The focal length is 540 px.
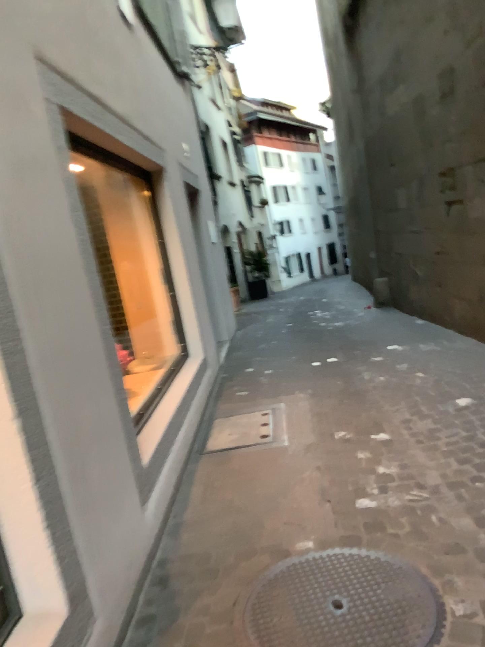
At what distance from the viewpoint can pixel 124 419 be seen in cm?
233

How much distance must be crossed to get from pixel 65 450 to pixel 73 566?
349 millimetres

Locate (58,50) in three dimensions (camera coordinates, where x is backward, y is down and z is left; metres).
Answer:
(-2.31, -1.15, 0.79)

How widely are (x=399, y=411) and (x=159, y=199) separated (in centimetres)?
257

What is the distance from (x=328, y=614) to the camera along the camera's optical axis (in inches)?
74.3

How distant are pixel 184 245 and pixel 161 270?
1.18ft

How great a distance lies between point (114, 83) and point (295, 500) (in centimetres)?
256

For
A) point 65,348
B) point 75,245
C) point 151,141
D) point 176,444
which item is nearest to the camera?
point 65,348

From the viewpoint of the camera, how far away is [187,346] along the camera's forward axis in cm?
484

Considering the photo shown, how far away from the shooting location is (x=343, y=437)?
135 inches

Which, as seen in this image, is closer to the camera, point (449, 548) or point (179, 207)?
point (449, 548)

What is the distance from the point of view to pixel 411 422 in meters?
3.49

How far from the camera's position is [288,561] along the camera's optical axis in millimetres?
2232

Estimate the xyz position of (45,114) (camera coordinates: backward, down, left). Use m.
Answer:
(-2.02, -0.77, 0.74)

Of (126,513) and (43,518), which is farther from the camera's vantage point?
(126,513)

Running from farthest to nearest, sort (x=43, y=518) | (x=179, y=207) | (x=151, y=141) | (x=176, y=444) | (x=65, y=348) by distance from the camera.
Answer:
1. (x=179, y=207)
2. (x=151, y=141)
3. (x=176, y=444)
4. (x=65, y=348)
5. (x=43, y=518)

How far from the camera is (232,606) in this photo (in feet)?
6.62

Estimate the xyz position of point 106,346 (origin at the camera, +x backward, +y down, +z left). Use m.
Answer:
(-2.26, 0.13, 0.57)

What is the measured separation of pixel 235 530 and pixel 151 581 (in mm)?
467

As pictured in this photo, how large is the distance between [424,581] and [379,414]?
180 cm

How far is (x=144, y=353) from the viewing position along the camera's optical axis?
14.0 feet

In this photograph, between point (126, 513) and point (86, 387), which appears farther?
point (126, 513)

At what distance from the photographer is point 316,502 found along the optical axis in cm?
268
